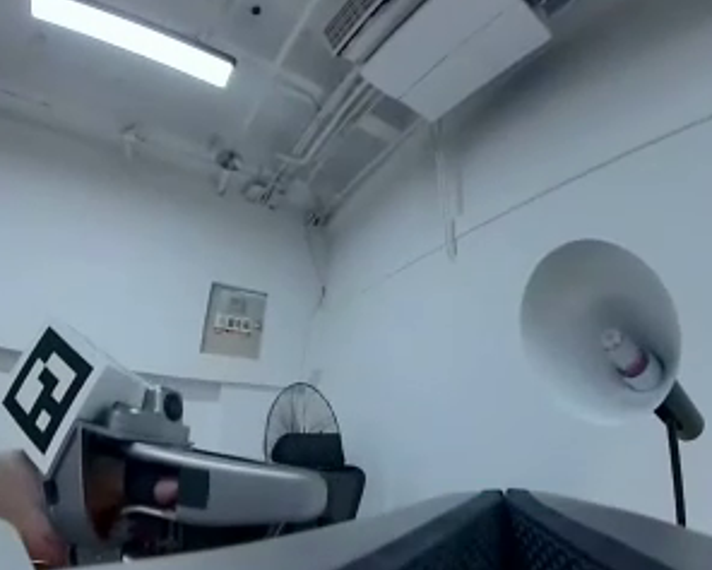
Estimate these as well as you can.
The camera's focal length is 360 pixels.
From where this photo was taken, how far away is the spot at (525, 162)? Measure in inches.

60.6in

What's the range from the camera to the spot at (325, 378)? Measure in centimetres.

291.2cm

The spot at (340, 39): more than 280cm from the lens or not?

no

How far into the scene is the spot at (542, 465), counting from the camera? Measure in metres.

1.085m

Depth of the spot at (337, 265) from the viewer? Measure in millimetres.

3167mm

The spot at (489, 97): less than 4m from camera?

yes

